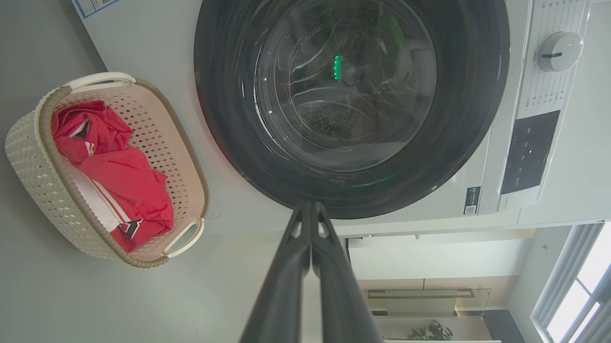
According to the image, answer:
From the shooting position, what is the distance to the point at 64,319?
337 millimetres

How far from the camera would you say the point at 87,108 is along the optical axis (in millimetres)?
327

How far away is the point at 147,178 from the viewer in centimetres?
39.9

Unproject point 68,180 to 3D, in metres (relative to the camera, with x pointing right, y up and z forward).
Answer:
(-0.289, 0.004, 0.266)

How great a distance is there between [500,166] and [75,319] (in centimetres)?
79.5

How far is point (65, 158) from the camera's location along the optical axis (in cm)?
30.3

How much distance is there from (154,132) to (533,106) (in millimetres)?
674

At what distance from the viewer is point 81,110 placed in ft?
1.053

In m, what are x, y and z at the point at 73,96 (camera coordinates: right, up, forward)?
(-0.322, 0.119, 0.299)

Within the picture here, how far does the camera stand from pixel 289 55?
1.340 feet

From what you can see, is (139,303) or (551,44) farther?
(139,303)

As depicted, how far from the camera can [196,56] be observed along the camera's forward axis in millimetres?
351

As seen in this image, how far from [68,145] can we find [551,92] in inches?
29.50

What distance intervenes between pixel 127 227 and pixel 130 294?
6.74 inches

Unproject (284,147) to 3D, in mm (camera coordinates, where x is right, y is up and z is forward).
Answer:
(-48, 72, 470)

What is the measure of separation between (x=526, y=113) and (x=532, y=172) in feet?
0.435

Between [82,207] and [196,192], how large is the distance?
0.703 ft

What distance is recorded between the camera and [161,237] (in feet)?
1.408

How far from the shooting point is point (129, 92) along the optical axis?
0.360 meters

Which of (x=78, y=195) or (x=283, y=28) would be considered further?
(x=283, y=28)
